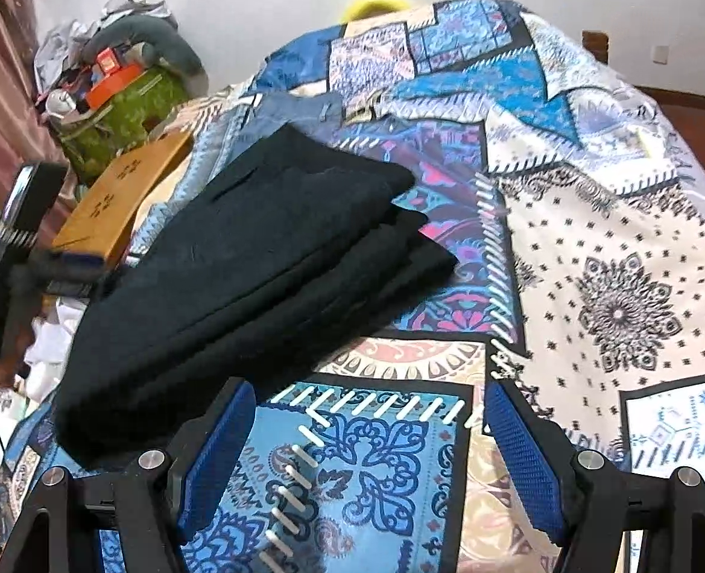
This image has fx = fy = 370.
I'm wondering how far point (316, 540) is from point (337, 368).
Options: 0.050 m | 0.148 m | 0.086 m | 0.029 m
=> 0.086 m
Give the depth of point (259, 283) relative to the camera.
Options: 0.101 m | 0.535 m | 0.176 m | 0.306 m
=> 0.176 m
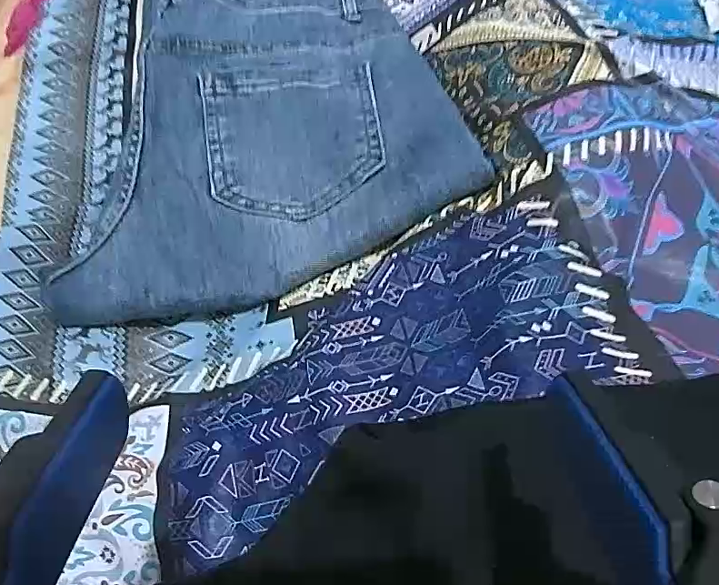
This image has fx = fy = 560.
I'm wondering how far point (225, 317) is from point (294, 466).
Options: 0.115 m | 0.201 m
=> 0.115 m
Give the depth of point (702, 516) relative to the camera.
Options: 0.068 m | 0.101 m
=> 0.068 m
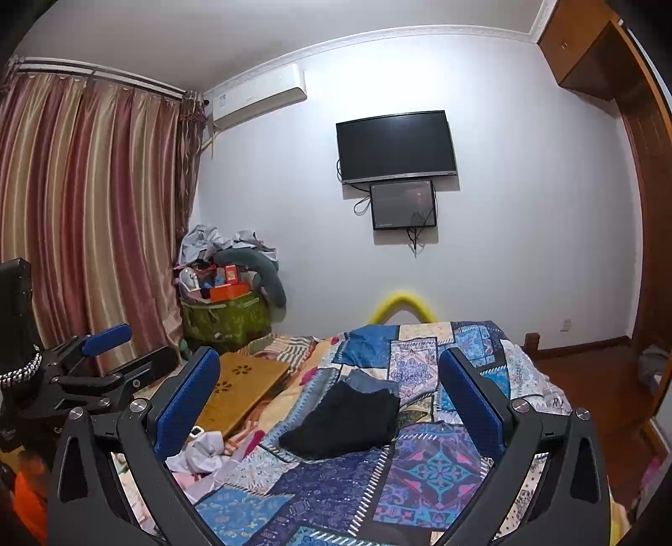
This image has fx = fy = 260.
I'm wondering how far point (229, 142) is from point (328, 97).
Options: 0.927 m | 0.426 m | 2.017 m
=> 0.927 m
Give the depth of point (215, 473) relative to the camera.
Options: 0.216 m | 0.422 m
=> 0.422 m
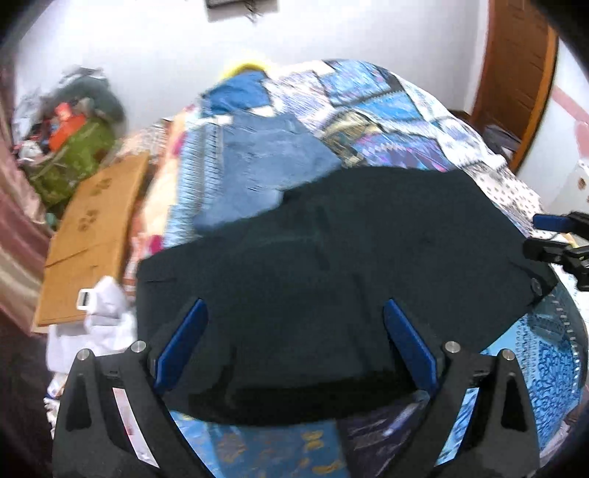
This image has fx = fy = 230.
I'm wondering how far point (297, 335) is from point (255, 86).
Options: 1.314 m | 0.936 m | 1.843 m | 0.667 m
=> 0.667 m
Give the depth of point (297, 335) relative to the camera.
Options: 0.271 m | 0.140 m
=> 0.140 m
